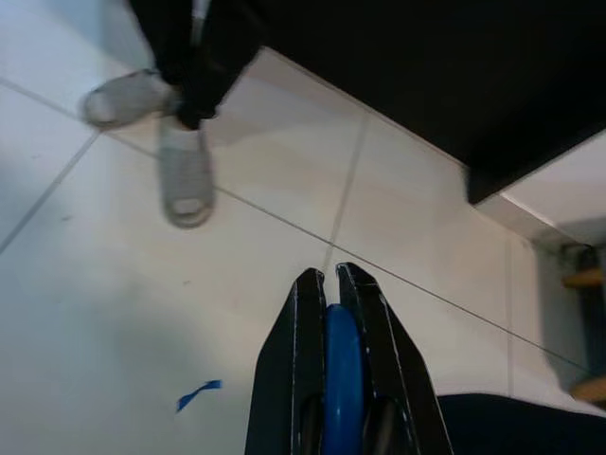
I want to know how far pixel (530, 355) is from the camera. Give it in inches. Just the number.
39.6
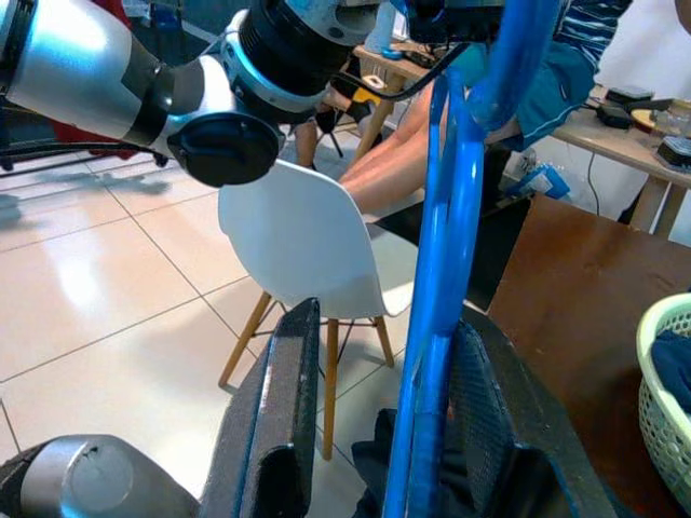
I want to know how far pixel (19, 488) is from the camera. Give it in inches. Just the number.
12.7
